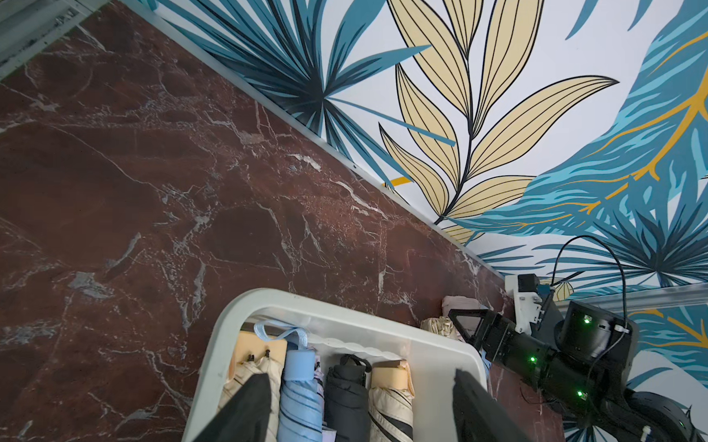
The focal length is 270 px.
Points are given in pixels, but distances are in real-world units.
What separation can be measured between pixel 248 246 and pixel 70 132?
19.5 cm

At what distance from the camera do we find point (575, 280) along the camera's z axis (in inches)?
27.81

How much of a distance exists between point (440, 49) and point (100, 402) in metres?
0.49

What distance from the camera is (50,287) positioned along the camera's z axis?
0.768 feet

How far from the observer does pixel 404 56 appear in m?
0.36

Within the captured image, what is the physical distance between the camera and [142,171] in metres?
0.30

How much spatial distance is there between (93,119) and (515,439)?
0.41m

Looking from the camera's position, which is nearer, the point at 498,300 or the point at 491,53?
the point at 491,53

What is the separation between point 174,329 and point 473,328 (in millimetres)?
417

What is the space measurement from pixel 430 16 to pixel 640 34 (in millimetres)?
230

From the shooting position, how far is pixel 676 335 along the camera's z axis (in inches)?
24.36

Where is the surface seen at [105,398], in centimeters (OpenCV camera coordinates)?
(-20.9, 14.0, 23.1)

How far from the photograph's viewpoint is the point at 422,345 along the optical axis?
274 mm

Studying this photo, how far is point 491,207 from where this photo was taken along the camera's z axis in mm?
555

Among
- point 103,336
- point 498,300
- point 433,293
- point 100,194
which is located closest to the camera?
point 103,336

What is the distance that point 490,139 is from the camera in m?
0.44

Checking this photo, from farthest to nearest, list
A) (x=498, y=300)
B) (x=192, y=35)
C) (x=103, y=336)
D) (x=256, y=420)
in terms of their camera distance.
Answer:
1. (x=498, y=300)
2. (x=192, y=35)
3. (x=103, y=336)
4. (x=256, y=420)

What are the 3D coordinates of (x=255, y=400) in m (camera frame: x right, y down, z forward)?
(-0.029, 0.050, 0.081)

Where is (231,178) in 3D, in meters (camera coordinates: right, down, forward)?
(-0.156, -0.050, 0.357)

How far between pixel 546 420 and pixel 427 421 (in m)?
0.52

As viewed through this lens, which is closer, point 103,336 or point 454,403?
point 454,403

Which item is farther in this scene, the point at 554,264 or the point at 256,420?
the point at 554,264

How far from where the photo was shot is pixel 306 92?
17.17 inches
